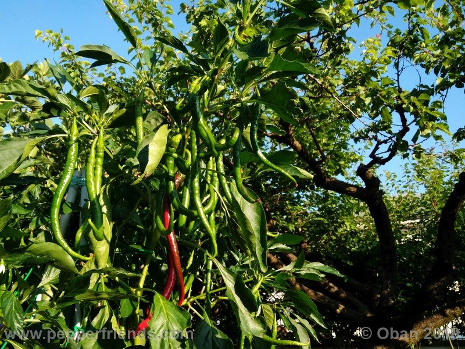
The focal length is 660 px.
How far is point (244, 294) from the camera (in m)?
0.964
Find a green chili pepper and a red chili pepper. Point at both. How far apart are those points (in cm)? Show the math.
Green chili pepper: at (63, 191), depth ~ 91.9 cm
Red chili pepper: at (174, 250), depth ~ 97.9 cm
Gap across the image ~ 17.3 cm
Depth gap = 97.9 - 91.9 = 6.0 cm
Distance = sqrt(gap across the image**2 + depth gap**2) = sqrt(17.3**2 + 6.0**2) = 18.3 cm
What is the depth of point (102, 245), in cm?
97.0
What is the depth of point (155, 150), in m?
0.886
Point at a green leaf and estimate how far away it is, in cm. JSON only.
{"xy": [251, 226], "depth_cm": 95.0}
